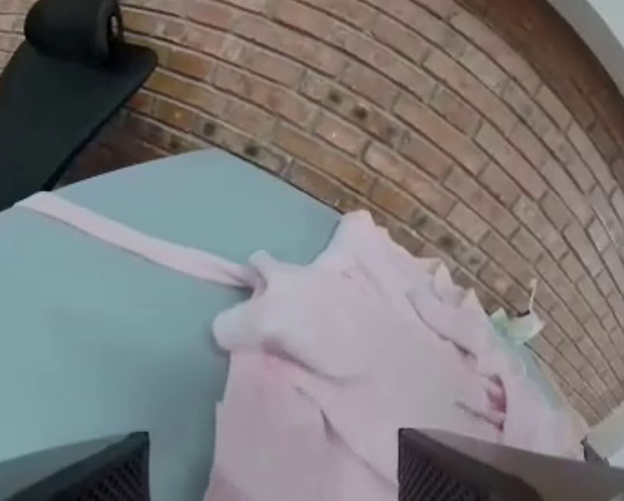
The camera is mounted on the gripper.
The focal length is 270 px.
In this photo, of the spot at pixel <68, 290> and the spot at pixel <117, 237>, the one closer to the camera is the spot at pixel <68, 290>.
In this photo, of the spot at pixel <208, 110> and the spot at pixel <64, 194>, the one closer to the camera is the spot at pixel <64, 194>.
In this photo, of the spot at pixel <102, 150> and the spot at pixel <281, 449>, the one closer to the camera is the spot at pixel <281, 449>.
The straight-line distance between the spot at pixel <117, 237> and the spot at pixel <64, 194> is 0.092 m.
